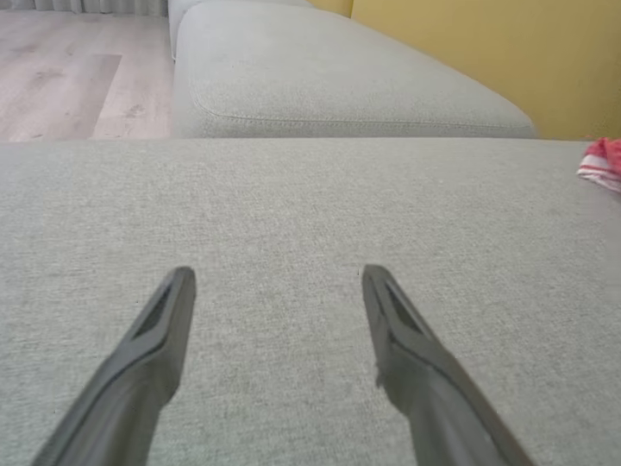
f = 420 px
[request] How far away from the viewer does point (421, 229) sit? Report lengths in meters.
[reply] 0.248
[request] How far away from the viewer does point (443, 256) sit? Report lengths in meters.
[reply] 0.229
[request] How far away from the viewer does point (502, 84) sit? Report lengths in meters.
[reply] 0.835
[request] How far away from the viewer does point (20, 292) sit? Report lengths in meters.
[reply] 0.169
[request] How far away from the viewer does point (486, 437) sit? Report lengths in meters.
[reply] 0.062
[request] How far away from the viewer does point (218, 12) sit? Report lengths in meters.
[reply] 1.057
